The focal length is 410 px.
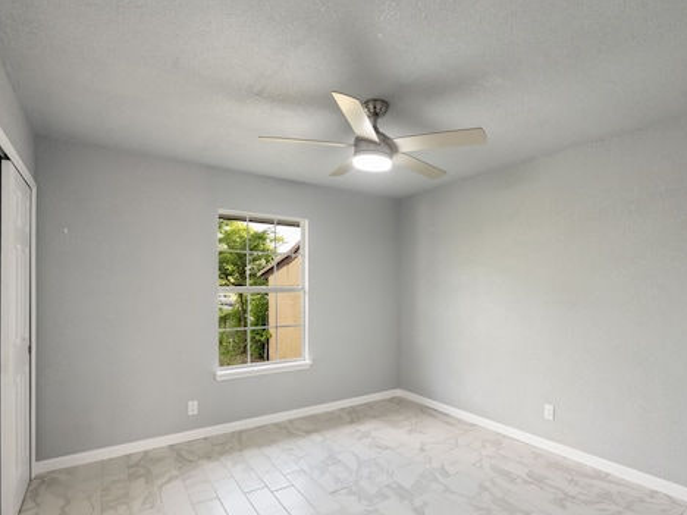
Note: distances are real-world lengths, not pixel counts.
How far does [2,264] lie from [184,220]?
1560mm

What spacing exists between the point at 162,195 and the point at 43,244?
92 centimetres

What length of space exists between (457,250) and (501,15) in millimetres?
2742

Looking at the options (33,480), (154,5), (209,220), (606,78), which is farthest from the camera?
(209,220)

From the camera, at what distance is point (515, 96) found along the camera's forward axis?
2.39 meters

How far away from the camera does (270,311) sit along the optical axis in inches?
169

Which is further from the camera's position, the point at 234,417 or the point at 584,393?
the point at 234,417

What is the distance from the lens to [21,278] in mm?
2716

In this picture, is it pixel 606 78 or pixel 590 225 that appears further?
pixel 590 225

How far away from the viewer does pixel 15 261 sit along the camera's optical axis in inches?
99.5

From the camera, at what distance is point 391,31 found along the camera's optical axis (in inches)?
72.8

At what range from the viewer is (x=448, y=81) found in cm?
225

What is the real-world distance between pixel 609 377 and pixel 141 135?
12.9 feet

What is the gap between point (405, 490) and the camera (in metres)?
2.66

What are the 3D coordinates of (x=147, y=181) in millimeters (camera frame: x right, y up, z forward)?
(-1633, 633, 3626)

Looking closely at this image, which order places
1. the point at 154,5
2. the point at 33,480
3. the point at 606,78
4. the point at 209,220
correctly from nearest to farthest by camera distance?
the point at 154,5 < the point at 606,78 < the point at 33,480 < the point at 209,220

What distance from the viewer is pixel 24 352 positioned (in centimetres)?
279

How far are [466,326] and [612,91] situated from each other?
247cm

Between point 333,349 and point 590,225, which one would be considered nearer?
point 590,225

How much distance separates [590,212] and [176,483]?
3636mm

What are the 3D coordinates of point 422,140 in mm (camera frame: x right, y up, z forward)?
(462, 672, 2354)

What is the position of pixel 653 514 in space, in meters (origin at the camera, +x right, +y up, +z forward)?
(1.89, -1.56, 2.26)

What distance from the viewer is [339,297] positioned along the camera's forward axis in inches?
180
